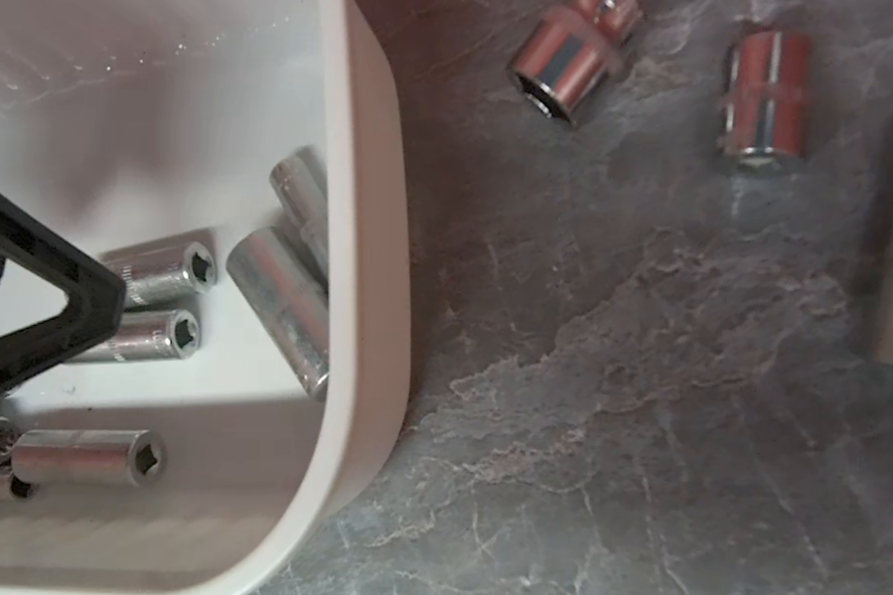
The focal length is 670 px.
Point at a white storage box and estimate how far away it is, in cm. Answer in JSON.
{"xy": [106, 22], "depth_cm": 20.7}
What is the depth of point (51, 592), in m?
0.147
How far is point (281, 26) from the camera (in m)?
0.205
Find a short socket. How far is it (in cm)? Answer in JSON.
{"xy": [569, 55], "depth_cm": 16.0}
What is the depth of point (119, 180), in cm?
23.1
